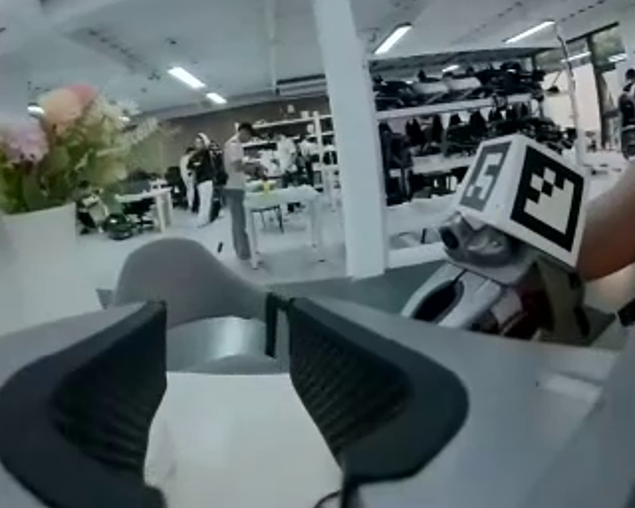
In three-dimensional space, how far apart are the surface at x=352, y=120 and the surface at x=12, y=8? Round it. 279 centimetres
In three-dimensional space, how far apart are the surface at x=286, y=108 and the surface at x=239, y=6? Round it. 222 centimetres
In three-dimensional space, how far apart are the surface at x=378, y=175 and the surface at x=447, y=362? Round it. 216 centimetres
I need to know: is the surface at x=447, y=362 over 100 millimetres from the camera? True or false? false
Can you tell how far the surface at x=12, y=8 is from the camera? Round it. 94 centimetres
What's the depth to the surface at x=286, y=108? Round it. 432 centimetres
